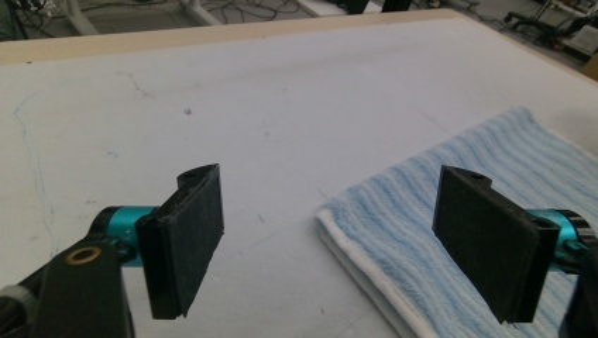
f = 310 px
(1) how far past the surface at [270, 138] is the surface at [521, 142], depth-wise
A rough figure will do.
Solution: ~6 centimetres
(2) Can you tell me whether the surface at [38, 14] or the surface at [48, 255] is closer to the camera?
Solution: the surface at [48, 255]
(3) Tell me how far into the scene the surface at [43, 30] sits, measured from the camera. A rough figure will do.
Solution: ~136 centimetres
(4) Along the viewing direction, how far away is the surface at [499, 127]? A rough figure will do.
Solution: ~29 centimetres
